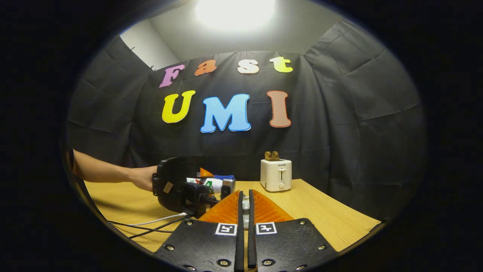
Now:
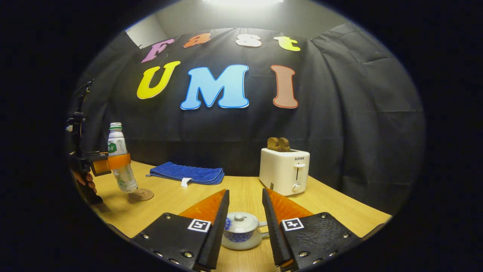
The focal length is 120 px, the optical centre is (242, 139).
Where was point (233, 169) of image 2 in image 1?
[242, 175]
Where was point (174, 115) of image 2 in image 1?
[195, 136]
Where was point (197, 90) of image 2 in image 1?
[211, 117]
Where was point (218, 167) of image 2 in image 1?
[230, 174]
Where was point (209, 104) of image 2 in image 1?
[221, 128]
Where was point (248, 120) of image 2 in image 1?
[252, 138]
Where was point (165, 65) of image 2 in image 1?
[183, 94]
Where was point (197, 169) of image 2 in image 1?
[215, 176]
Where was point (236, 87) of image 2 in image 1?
[241, 114]
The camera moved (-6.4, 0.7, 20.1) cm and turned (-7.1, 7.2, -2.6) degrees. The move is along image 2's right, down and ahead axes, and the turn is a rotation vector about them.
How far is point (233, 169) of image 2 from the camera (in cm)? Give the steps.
Same point in image 1: (242, 175)
Lens distortion: too large to triangulate
Estimated depth ≈ 59.4 cm
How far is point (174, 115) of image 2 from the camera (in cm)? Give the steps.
Same point in image 1: (195, 136)
Lens distortion: too large to triangulate
Estimated depth ≈ 55.1 cm
